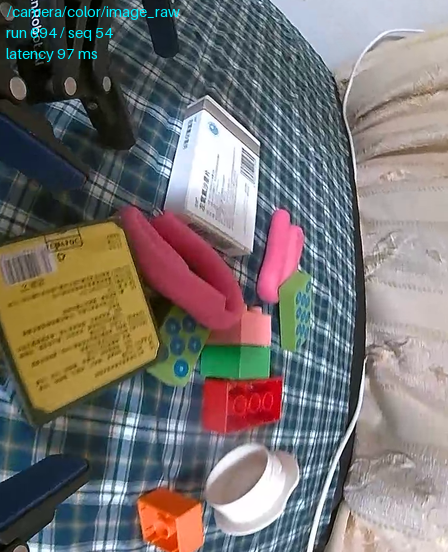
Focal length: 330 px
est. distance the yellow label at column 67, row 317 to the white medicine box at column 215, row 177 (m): 0.131
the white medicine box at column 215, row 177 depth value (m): 0.198
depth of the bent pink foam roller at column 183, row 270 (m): 0.143
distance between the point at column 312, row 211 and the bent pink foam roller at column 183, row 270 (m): 0.260
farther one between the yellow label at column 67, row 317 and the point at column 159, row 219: point at column 159, row 219
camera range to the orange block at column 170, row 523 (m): 0.127
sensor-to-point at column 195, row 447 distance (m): 0.180
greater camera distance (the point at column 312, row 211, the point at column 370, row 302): point at column 370, row 302
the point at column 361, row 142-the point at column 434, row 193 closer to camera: point at column 434, row 193
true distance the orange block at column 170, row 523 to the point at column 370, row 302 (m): 0.425
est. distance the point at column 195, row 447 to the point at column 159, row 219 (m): 0.137
